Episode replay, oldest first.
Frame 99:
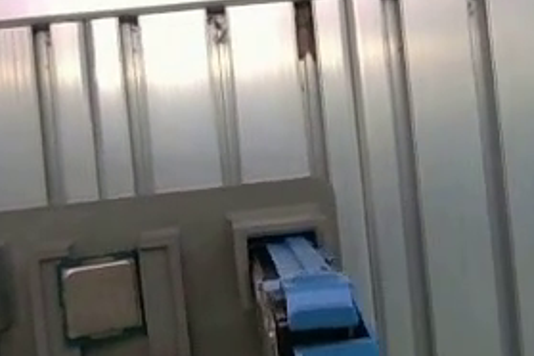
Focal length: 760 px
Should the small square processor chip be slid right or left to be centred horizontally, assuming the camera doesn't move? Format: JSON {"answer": "right"}
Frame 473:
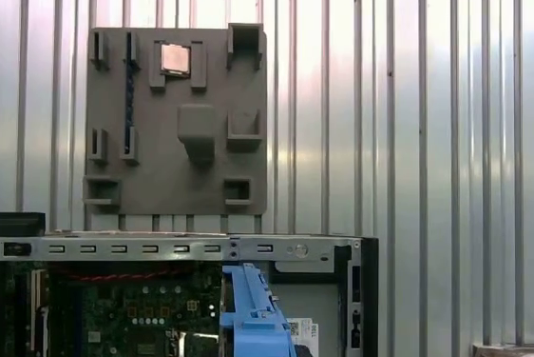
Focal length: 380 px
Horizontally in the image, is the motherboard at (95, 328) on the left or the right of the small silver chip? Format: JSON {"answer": "left"}
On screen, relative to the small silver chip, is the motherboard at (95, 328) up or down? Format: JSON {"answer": "down"}
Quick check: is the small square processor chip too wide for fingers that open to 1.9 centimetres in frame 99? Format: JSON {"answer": true}
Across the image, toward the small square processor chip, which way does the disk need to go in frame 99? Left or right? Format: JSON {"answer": "left"}
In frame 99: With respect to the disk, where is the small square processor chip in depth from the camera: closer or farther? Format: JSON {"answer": "farther"}
